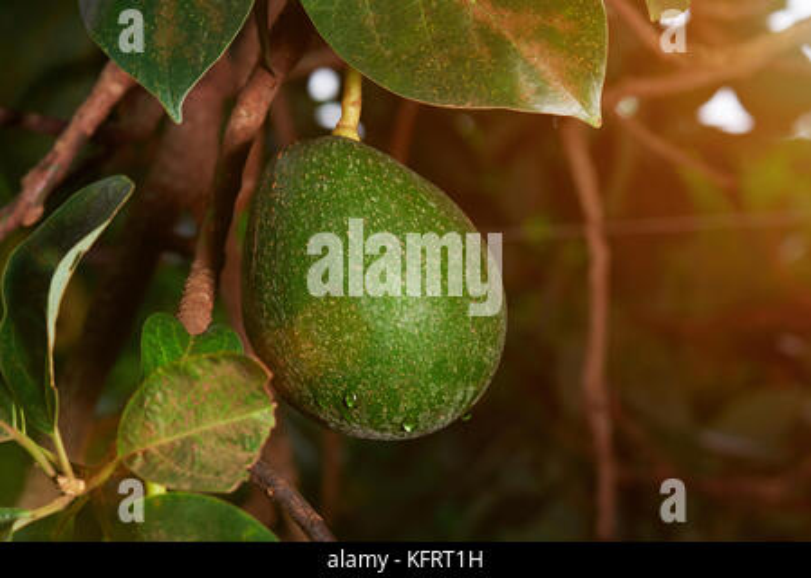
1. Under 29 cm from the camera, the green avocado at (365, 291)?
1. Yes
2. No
2
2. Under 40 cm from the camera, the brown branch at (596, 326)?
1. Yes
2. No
2
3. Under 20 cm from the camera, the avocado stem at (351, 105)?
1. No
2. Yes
1
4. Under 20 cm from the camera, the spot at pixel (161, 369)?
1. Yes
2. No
2
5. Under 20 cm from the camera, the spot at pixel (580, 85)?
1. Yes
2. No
2
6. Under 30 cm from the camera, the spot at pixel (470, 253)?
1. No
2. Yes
1
